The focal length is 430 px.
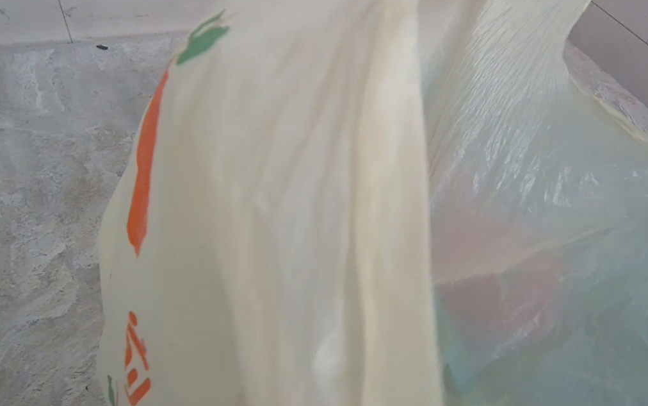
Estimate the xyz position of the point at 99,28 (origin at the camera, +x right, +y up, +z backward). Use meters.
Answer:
(-0.244, 0.182, -0.515)

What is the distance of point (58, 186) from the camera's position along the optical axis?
0.37 m

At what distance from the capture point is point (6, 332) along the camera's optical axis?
0.30 m

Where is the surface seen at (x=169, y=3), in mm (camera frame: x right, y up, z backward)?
(-180, 223, -540)

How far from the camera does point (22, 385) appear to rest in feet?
0.94

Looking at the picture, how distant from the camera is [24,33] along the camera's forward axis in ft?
1.63

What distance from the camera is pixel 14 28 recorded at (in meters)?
0.49

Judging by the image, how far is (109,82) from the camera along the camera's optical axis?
0.45 meters

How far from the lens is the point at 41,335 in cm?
30.6

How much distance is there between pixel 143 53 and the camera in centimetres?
47.9

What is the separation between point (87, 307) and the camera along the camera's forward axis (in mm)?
319
